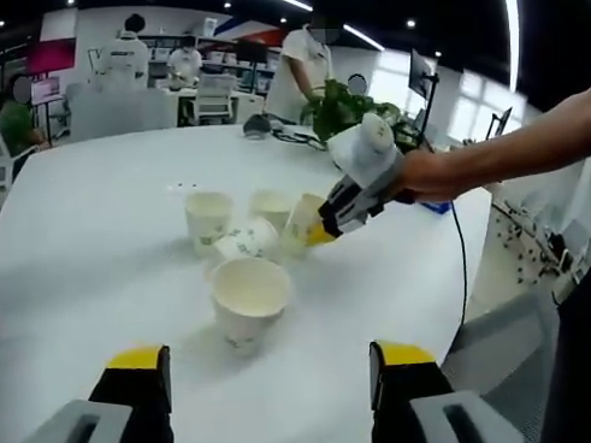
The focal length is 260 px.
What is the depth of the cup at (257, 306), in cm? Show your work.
True span ≈ 6.2 cm
Endpoints: (214, 306), (285, 306)
Span in the image = 285 - 214 = 71 px
Depth = focal length × true span / span in the image = 260 × 6.2 / 71 = 22.7 cm
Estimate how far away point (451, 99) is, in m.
3.805
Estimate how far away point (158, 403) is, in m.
0.066
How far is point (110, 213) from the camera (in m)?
0.450
